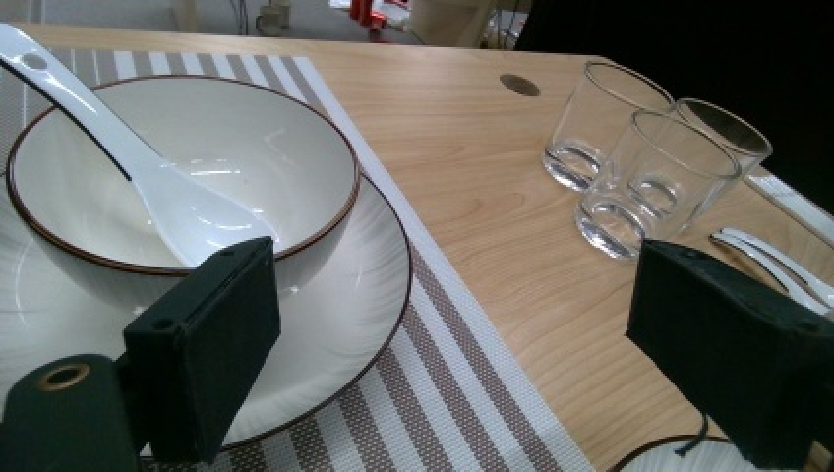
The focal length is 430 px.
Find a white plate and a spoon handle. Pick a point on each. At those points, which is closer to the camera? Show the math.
White plate: at (343, 313), depth ≈ 20.3 cm
Spoon handle: at (26, 59), depth ≈ 15.1 cm
Compare the depths: 15.1 < 20.3
Answer: spoon handle
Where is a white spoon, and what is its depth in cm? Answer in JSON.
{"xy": [201, 221], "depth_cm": 18.2}
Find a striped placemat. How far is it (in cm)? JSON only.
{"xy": [443, 410], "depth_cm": 19.4}
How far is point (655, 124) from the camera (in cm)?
29.9
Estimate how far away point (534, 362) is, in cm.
22.5
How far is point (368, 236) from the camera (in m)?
0.230
